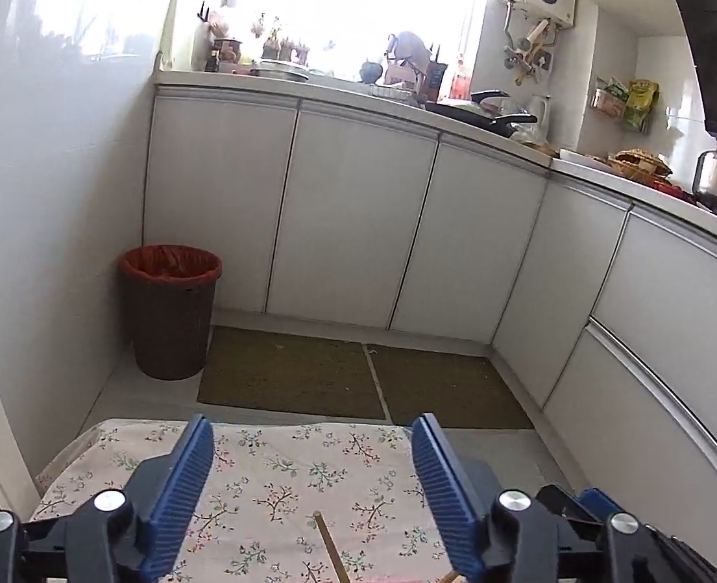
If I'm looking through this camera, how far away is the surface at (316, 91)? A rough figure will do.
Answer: 1.0m.
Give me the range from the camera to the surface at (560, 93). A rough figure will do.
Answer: Roughly 1.5m.
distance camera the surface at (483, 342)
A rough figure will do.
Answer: Looks like 1.4m.
